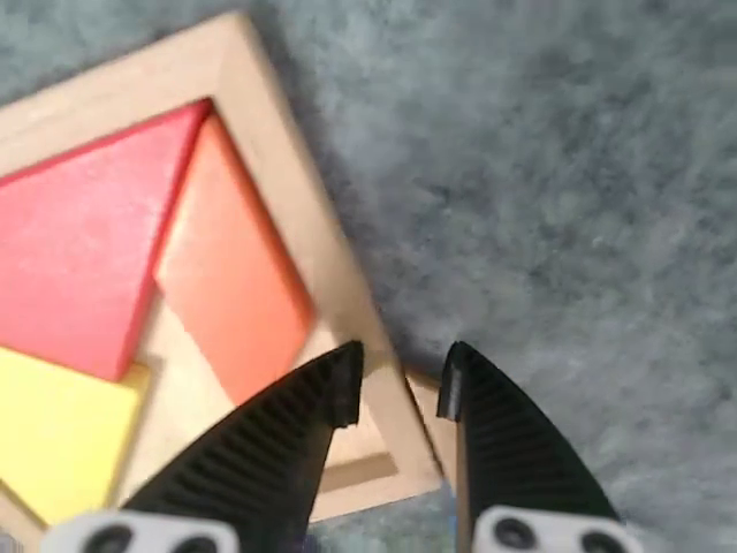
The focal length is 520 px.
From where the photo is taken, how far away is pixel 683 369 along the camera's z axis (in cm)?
11.6

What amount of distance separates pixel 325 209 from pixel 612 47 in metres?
0.055

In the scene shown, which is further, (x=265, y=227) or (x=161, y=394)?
(x=161, y=394)

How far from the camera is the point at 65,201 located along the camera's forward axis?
9.9 centimetres

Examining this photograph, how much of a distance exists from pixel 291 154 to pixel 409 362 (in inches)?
2.10

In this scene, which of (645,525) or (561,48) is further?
(645,525)

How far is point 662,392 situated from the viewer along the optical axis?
0.119m

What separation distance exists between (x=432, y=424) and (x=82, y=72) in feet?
0.337

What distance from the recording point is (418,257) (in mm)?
103

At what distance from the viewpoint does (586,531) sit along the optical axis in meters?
0.072

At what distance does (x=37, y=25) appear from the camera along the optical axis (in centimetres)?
8.5

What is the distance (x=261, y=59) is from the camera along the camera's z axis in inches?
3.37

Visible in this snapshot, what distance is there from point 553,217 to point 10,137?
100 mm

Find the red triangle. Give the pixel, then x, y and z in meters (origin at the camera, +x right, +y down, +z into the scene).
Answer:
[82,248], at (-0.059, -0.006, 0.104)

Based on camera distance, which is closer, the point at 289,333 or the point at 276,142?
the point at 276,142

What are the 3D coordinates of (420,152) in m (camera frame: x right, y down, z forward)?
(0.007, -0.022, 0.092)

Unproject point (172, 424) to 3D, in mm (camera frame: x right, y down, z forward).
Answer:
(-54, 39, 136)

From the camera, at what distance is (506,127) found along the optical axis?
9.0cm
